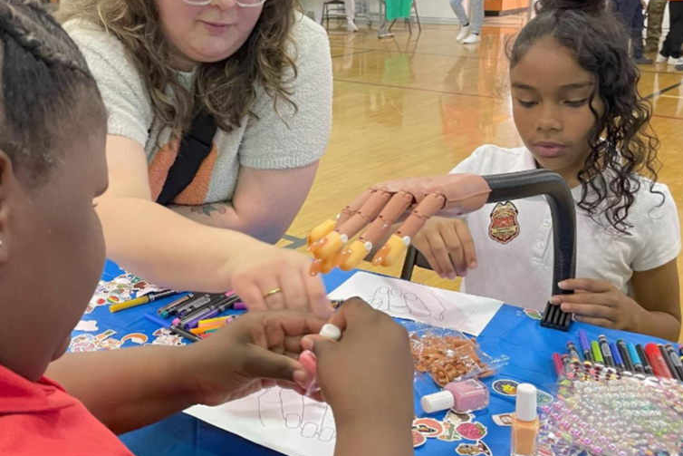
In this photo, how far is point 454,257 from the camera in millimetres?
1405

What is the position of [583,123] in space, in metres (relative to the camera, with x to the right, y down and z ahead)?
(0.46, -0.20, 1.51)

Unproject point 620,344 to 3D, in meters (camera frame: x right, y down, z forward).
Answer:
(0.40, 0.17, 1.15)

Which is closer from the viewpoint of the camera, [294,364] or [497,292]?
[294,364]

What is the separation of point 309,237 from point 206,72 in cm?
65

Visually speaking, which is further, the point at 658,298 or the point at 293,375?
the point at 658,298

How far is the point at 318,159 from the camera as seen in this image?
155cm

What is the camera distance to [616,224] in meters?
1.51

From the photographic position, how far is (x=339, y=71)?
715 cm

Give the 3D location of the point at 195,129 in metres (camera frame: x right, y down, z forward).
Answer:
(-0.27, -0.18, 1.39)

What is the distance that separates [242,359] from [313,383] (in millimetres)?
101

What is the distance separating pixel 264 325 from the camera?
3.12ft

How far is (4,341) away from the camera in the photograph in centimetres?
55

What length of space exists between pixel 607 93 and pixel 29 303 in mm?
1261

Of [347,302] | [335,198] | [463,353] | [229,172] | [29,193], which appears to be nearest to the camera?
[29,193]

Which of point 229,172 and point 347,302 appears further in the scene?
point 229,172

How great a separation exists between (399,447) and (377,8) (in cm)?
1060

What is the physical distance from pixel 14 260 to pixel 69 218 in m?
0.05

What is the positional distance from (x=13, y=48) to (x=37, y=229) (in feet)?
0.42

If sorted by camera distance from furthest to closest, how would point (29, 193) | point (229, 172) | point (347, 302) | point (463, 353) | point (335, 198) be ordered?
point (335, 198) > point (229, 172) > point (463, 353) > point (347, 302) > point (29, 193)

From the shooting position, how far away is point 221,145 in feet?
4.72

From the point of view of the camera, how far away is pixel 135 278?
134 cm

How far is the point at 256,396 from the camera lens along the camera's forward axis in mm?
1012
